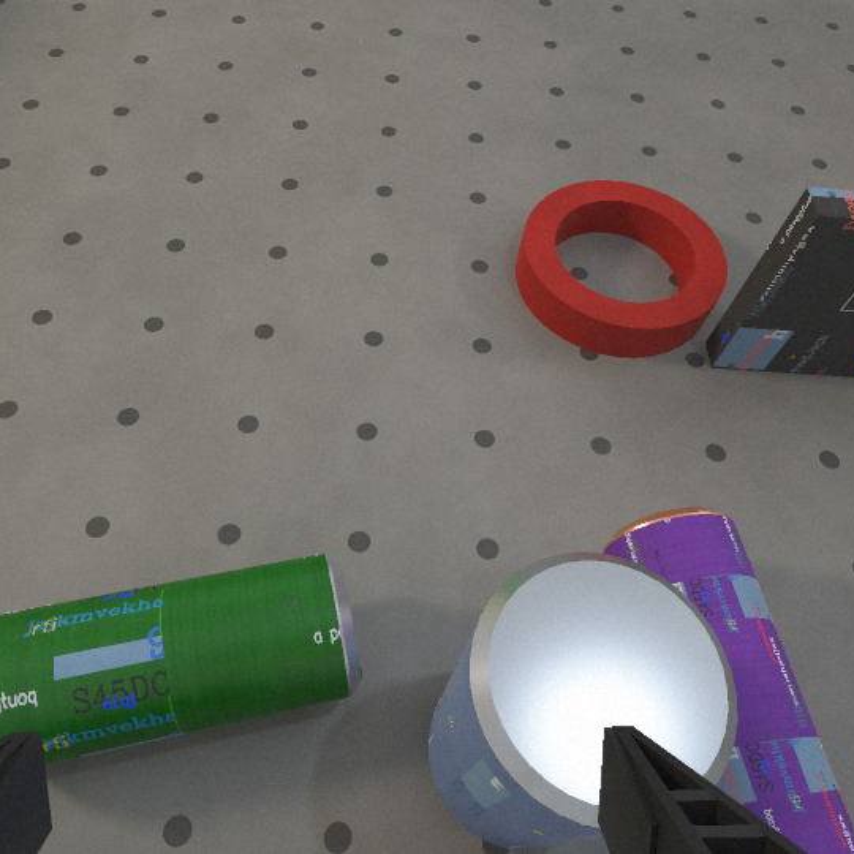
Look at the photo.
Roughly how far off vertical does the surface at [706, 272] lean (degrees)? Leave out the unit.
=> 90
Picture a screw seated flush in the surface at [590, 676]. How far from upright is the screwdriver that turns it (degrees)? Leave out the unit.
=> 0
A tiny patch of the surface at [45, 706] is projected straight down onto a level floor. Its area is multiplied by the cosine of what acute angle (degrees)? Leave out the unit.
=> 32
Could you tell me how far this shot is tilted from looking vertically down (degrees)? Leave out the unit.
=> 32
